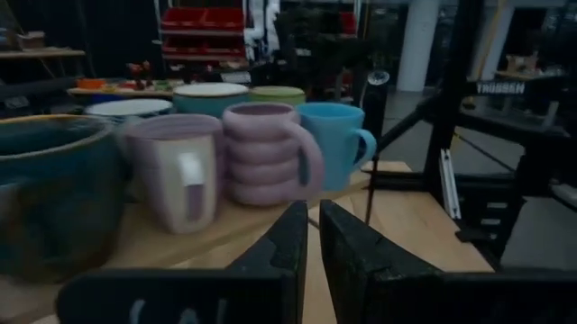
### If the teal mug at (63, 171) slides right in the image, does the sideways gap between it and the handle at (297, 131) get smaller? Answer in JSON.
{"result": "yes"}

### If the purple mug at (175, 142) tows the handle behind it, which way is the pair heading in the image, left or right? Answer in JSON.
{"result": "left"}

### Does the handle fail to be farther from the camera than the teal mug at (63, 171)? Answer in JSON.
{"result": "no"}

### Scanning this photo from top to bottom, which do you reach first, the teal mug at (63, 171) or the blue mug at (331, 121)? Answer in JSON.
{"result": "the blue mug"}

### Swiping on a touchscreen showing this image from the purple mug at (175, 142) straight over to the teal mug at (63, 171), would the swipe go right or left? Answer in JSON.
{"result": "left"}

